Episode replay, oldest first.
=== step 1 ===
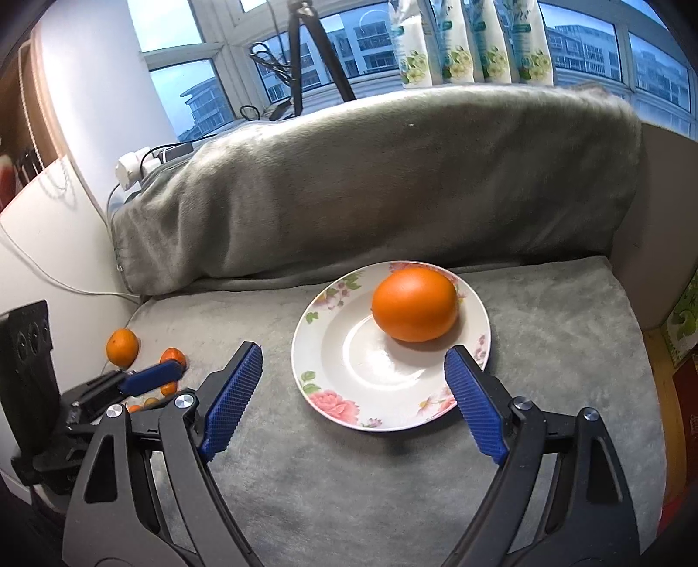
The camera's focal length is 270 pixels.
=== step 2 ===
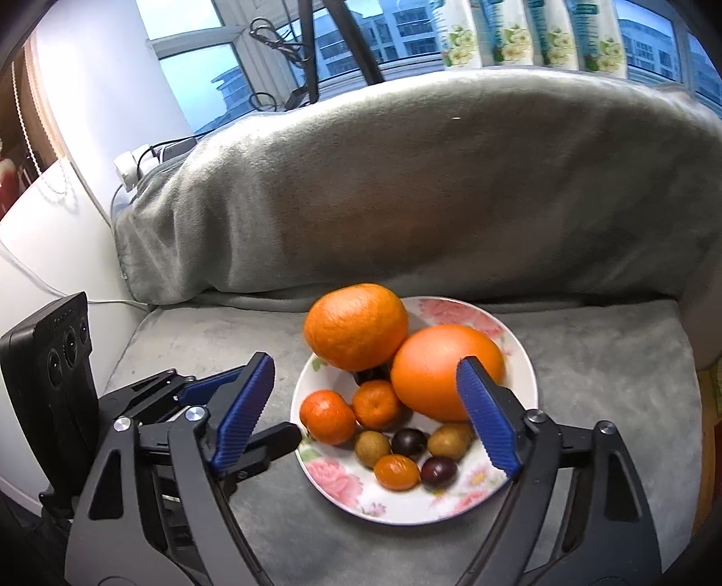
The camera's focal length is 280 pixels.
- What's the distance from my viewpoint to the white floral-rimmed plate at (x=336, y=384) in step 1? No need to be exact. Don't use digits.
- twenty-two centimetres
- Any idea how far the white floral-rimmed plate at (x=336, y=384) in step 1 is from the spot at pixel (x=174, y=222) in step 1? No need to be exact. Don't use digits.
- thirty-one centimetres
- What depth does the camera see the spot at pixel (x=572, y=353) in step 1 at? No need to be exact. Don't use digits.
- eighteen centimetres
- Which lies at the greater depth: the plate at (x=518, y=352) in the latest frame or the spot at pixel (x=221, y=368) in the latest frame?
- the spot at pixel (x=221, y=368) in the latest frame
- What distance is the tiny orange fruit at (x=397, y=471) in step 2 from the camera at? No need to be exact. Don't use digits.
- fourteen centimetres
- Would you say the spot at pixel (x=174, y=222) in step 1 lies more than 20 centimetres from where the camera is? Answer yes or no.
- yes
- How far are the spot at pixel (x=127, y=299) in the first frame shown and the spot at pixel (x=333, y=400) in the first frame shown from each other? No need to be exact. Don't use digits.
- fifty-four centimetres
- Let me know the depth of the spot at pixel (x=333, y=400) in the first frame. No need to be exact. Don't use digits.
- twenty centimetres
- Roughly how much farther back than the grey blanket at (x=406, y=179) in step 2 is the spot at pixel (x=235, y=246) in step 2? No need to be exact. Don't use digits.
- ten centimetres
